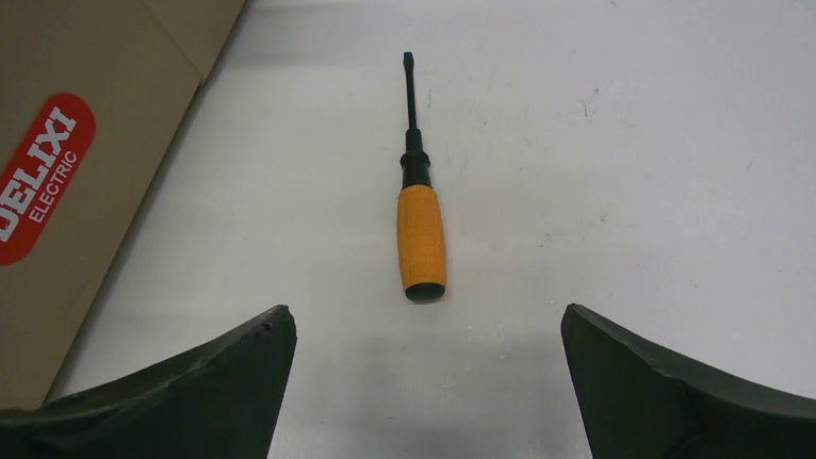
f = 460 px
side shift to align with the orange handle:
left: 6 millimeters
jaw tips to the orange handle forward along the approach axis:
56 millimeters
